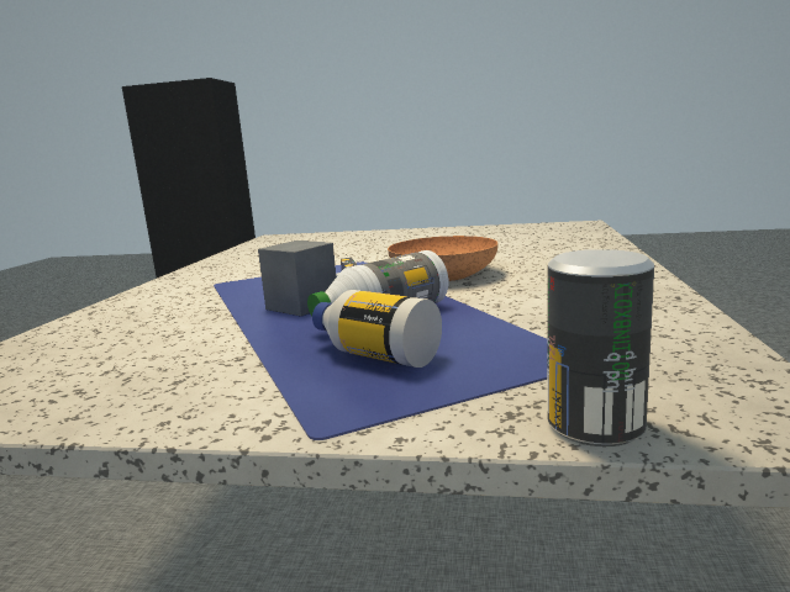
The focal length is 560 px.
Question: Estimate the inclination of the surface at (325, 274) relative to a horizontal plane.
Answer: Approx. 90°

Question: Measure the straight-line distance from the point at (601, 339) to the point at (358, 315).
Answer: Approx. 239 mm

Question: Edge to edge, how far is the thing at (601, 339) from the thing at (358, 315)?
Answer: Approx. 136 mm

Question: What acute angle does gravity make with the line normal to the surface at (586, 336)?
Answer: Approx. 90°

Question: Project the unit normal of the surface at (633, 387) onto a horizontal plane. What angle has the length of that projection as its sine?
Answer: Approx. 90°

